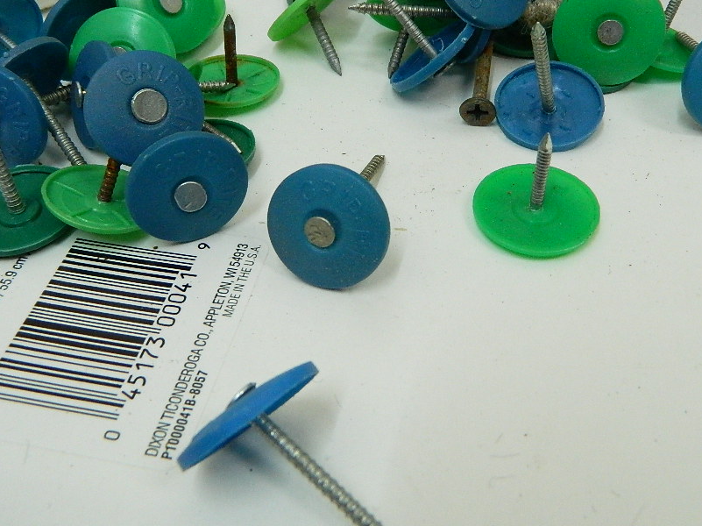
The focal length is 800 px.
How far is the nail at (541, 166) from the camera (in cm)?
16.0
